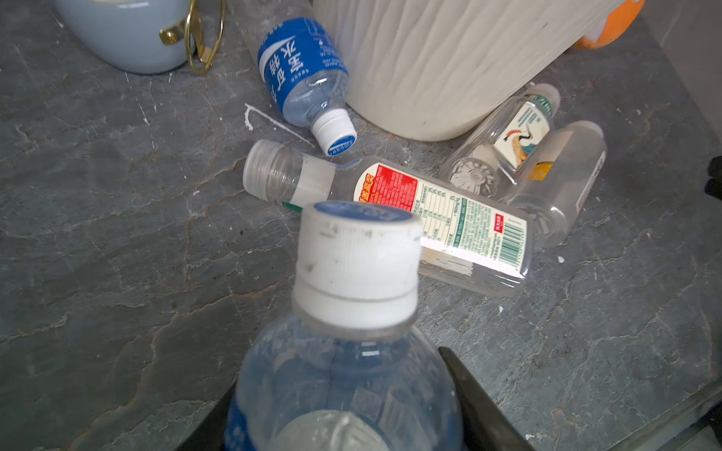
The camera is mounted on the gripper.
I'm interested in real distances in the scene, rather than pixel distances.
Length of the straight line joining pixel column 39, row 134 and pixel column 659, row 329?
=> 58.3 centimetres
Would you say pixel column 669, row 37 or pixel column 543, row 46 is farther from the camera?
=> Pixel column 669, row 37
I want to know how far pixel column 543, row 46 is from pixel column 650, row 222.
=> 32.2 centimetres
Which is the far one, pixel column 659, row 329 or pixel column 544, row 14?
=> Pixel column 659, row 329
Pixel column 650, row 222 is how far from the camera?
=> 34.8 centimetres
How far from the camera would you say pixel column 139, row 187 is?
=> 18.9 centimetres
